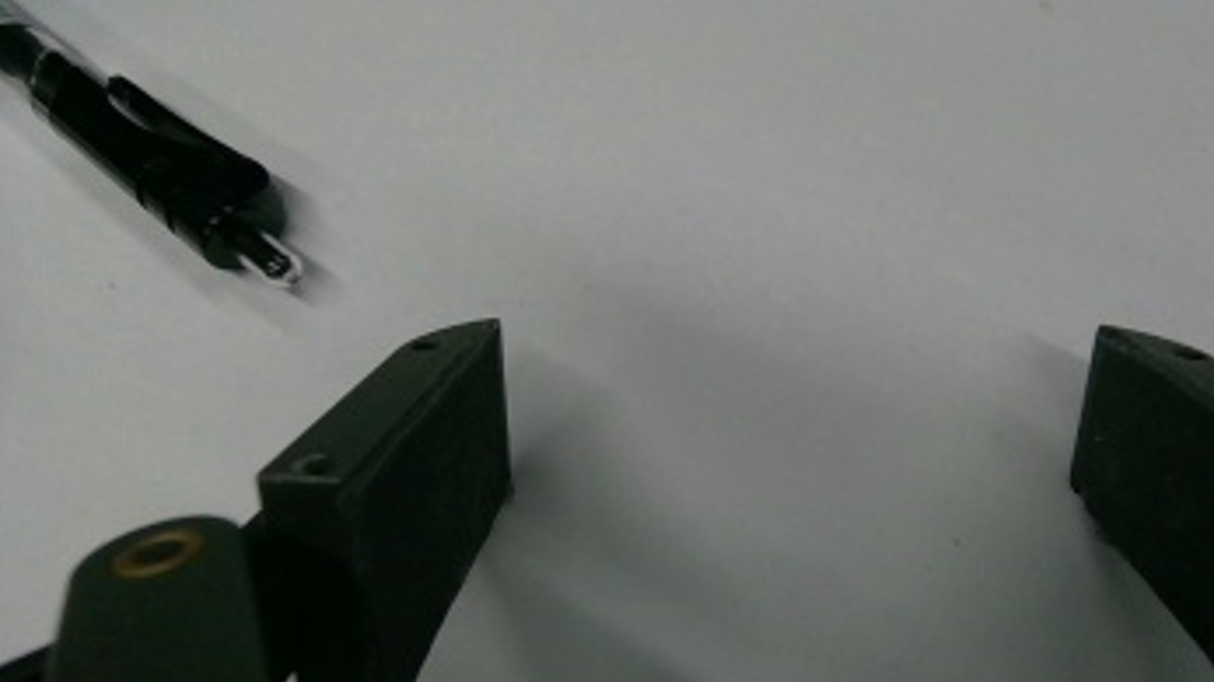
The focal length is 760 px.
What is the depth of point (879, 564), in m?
0.097
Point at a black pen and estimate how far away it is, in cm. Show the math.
Pixel: (148, 152)
Opposite edges: (105, 168), (159, 103)
Span in the image = sqrt((159 - 105)^2 + (168 - 103)^2) = 85 px
True span ≈ 1.4 cm
Distance from the camera = focal length * true span / span in the image = 760 * 1.4 / 85 = 12.5 cm
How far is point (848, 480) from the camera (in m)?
0.102
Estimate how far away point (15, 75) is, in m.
0.126
